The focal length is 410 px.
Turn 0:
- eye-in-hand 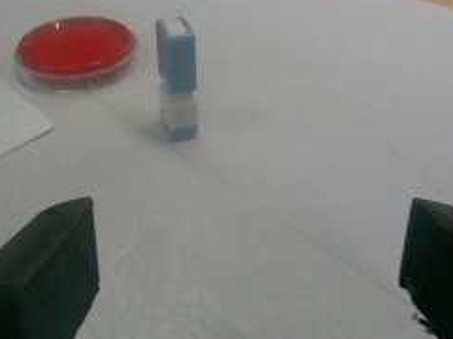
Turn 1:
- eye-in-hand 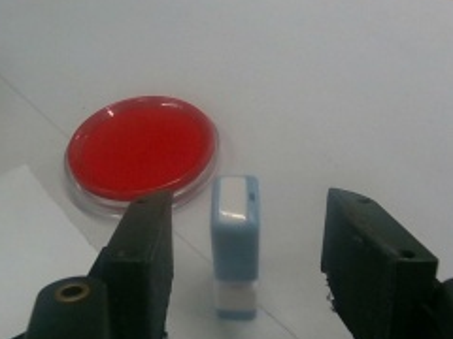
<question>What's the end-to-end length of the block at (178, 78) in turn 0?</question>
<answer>It measures roughly 6.2 cm.</answer>
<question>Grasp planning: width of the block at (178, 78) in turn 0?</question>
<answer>Maybe 1.7 cm.</answer>
